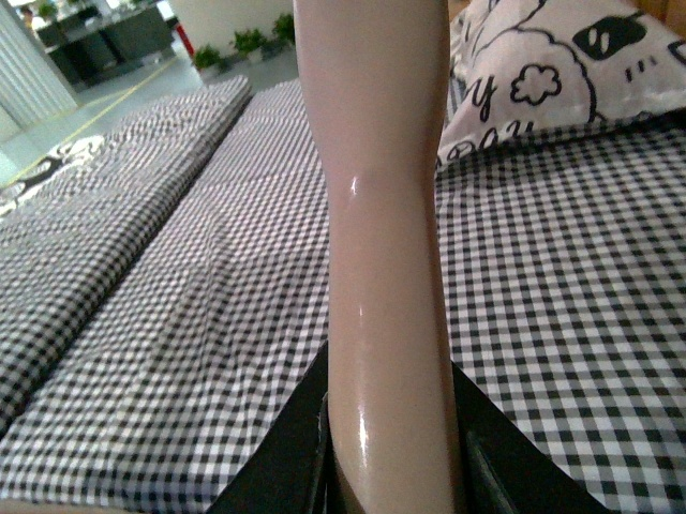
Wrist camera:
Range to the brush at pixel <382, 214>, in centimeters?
Close to 8.6 cm.
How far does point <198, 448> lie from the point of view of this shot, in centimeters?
Roughly 49.0 cm.
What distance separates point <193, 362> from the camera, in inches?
It's about 23.4 in away.
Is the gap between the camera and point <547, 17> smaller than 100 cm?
Yep
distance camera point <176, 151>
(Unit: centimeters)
About 113.3 cm from the camera.
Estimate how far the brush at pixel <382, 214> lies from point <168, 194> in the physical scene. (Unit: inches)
Looks like 40.7 in.
